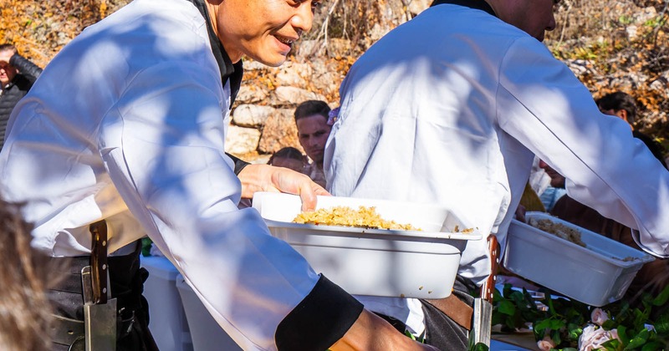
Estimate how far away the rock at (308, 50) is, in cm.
885.9
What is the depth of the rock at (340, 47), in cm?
893.8
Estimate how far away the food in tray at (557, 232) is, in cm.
216.8
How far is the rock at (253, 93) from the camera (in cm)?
846.1
